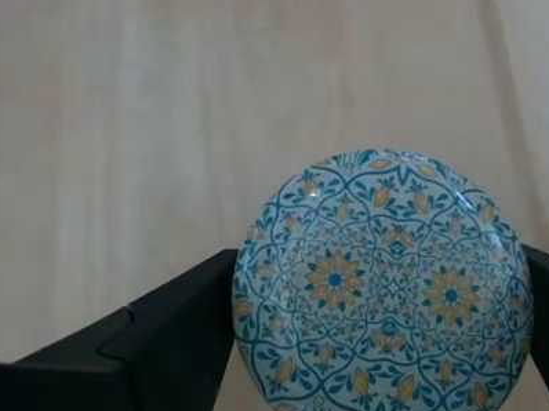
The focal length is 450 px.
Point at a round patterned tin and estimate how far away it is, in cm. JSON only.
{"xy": [384, 295], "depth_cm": 8.7}
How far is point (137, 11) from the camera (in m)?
0.152
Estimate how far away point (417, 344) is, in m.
0.085
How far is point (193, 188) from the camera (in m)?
0.136
